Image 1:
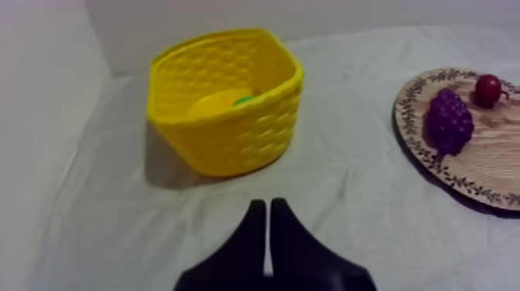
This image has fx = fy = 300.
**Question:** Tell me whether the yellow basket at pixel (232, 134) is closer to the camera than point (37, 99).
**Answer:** yes

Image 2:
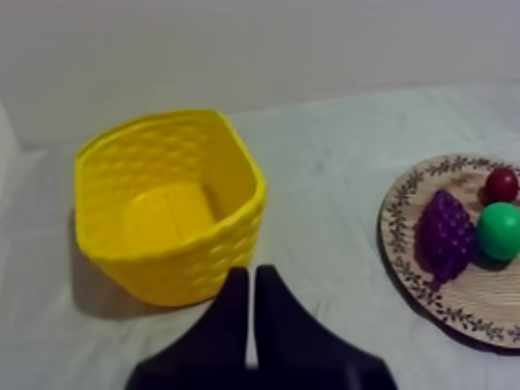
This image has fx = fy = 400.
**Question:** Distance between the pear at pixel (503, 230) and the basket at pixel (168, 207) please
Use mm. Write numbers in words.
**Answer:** four hundred twenty-six millimetres

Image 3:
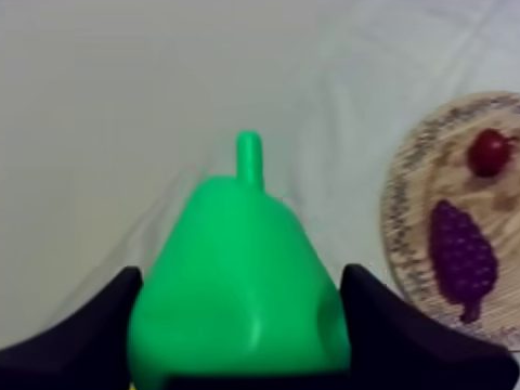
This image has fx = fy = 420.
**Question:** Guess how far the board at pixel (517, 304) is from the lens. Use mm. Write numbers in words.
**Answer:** four hundred eleven millimetres

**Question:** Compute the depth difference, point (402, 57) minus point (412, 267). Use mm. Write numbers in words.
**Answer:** one hundred six millimetres

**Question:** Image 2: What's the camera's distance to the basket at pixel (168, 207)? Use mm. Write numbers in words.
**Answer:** five hundred thirty-nine millimetres

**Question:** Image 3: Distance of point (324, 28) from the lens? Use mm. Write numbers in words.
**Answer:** six hundred forty millimetres

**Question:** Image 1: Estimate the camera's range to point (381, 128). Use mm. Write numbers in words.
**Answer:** four hundred twelve millimetres

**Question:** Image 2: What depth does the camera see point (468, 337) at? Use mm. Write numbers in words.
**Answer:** three hundred sixty-one millimetres

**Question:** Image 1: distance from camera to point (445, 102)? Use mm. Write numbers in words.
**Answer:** three hundred fifty-two millimetres

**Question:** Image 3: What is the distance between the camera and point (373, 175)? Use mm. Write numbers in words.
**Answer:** five hundred thirty-six millimetres

